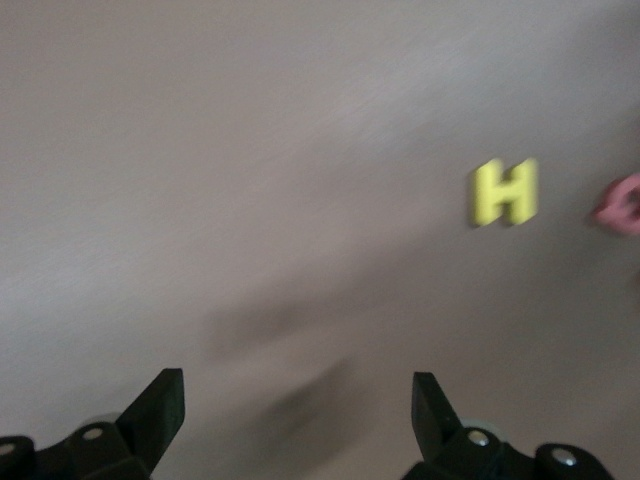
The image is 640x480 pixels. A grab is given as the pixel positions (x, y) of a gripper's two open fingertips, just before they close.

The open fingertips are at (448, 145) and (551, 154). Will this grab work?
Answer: No

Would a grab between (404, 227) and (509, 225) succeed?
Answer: No

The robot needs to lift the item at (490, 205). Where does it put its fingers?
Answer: [[455, 193], [543, 194]]

